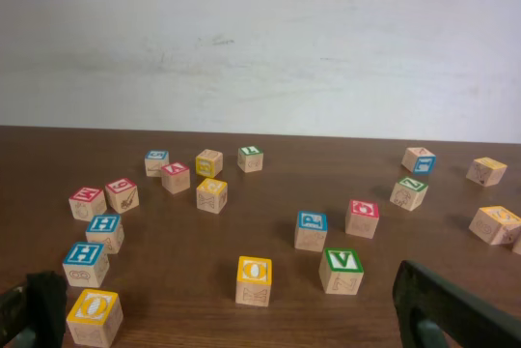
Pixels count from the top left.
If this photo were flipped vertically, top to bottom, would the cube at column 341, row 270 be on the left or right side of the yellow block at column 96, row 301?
Right.
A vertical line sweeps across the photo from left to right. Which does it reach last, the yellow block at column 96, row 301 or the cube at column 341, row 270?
The cube.
